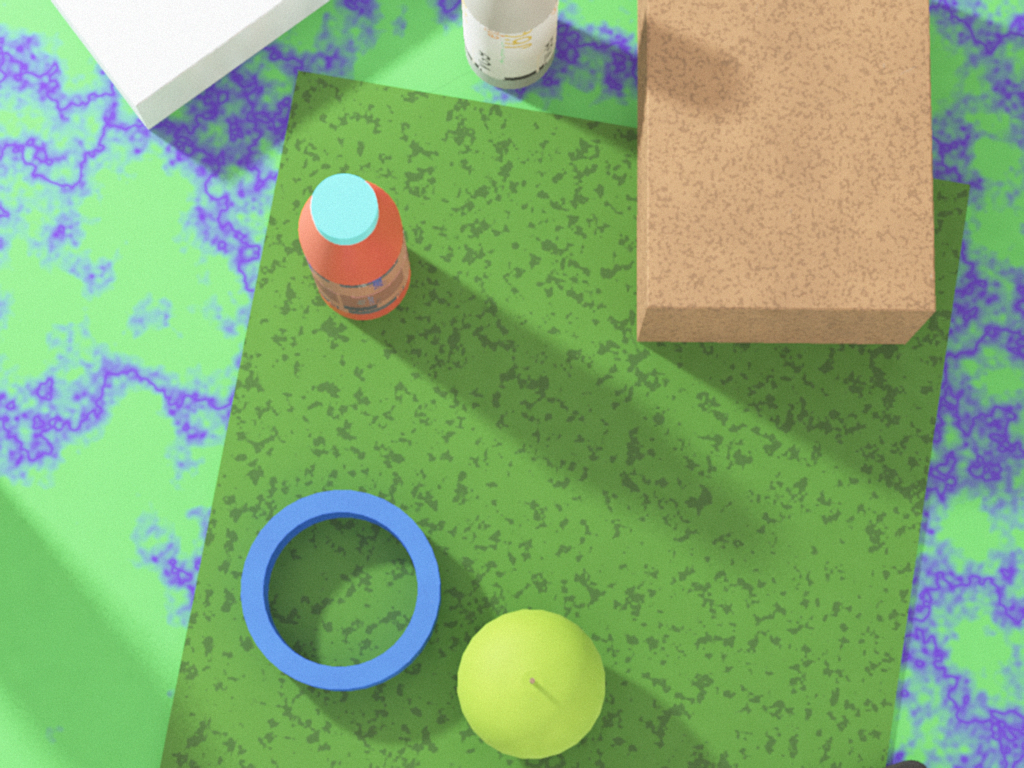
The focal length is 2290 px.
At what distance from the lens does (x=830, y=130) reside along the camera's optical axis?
43.11 inches

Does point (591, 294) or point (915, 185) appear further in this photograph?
point (591, 294)

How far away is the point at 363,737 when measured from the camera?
1131 mm

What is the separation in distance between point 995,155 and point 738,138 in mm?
168

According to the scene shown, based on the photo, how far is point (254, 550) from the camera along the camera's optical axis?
1122 mm

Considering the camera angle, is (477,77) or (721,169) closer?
(721,169)

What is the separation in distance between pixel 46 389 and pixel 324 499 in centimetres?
15.8

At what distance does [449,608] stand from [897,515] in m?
0.230

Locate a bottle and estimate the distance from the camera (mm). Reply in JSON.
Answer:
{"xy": [355, 247], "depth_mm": 1049}

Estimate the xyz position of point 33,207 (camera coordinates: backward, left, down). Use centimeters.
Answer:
(-117.8, 24.6, -9.1)

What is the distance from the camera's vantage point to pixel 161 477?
1155 millimetres

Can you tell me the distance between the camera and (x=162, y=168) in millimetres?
1182

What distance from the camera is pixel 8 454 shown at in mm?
1156

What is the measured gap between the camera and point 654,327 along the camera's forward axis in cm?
112.8

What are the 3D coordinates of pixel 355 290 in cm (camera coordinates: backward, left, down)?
(-109.5, 7.5, -4.5)

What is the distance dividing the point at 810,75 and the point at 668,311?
13.4cm

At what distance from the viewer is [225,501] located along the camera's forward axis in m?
1.151
